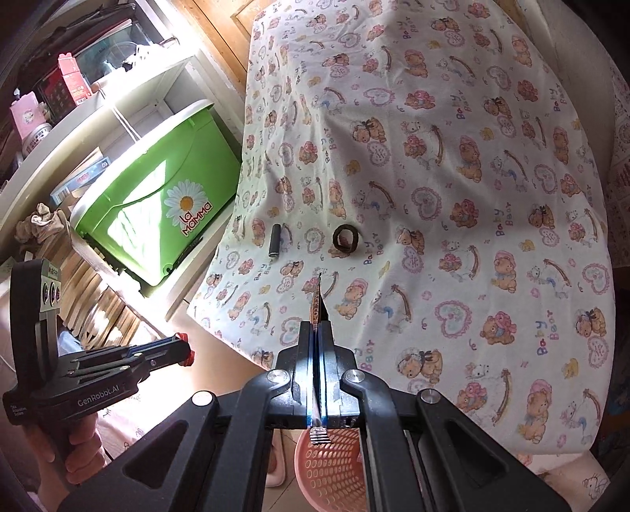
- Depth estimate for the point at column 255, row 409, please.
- about 62 mm
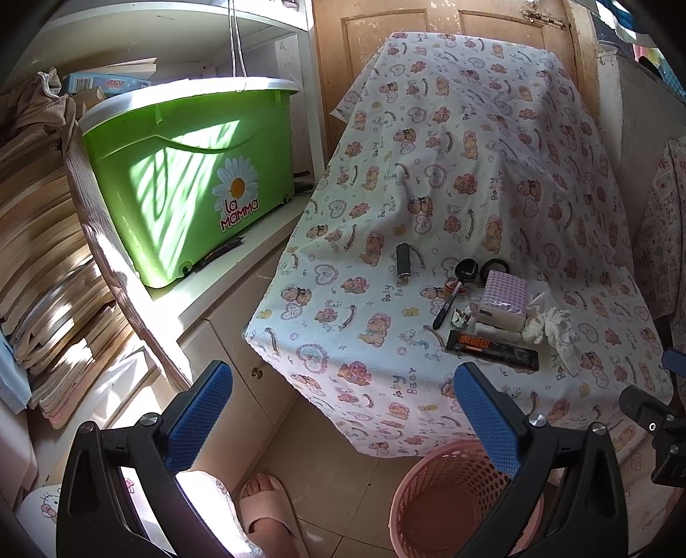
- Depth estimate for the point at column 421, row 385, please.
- about 210 mm
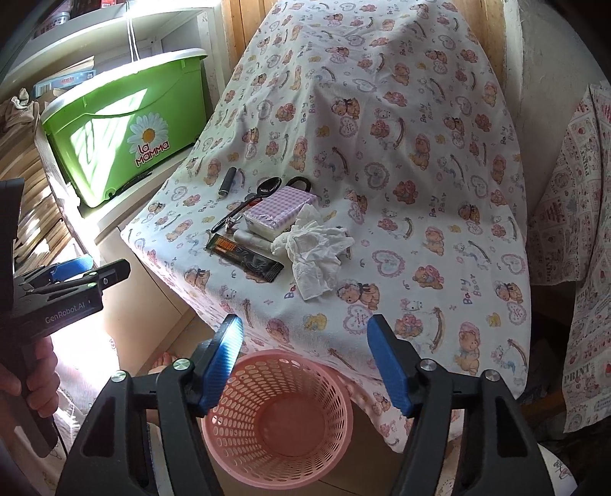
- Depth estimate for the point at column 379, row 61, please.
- about 240 mm
